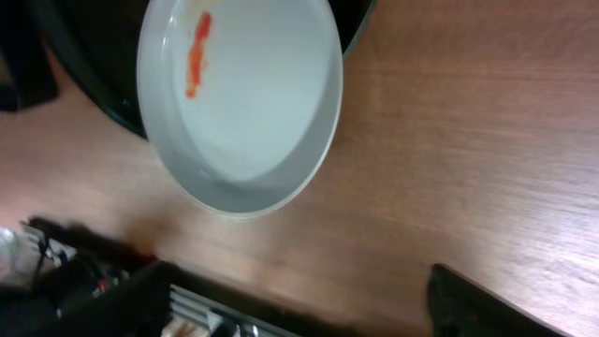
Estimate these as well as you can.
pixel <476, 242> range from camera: 21.0 centimeters
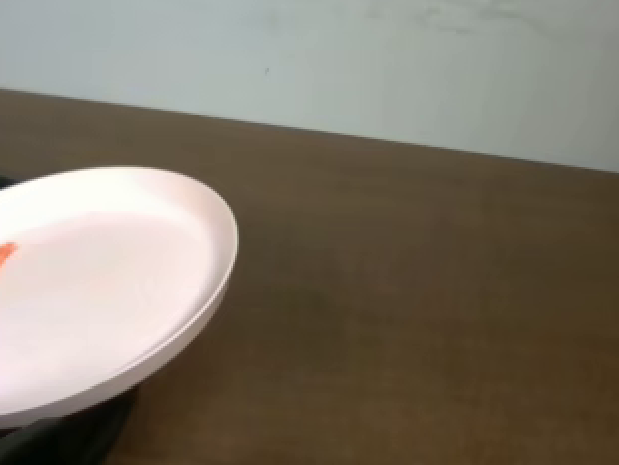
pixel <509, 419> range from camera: 32.7 centimeters
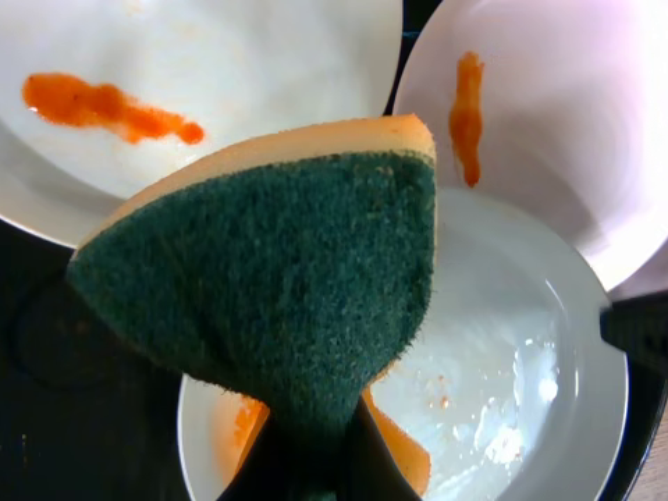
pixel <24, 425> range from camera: 17.4 centimeters
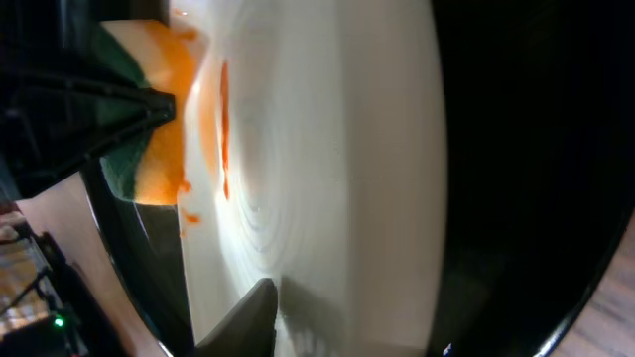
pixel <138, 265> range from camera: 27.8 centimeters
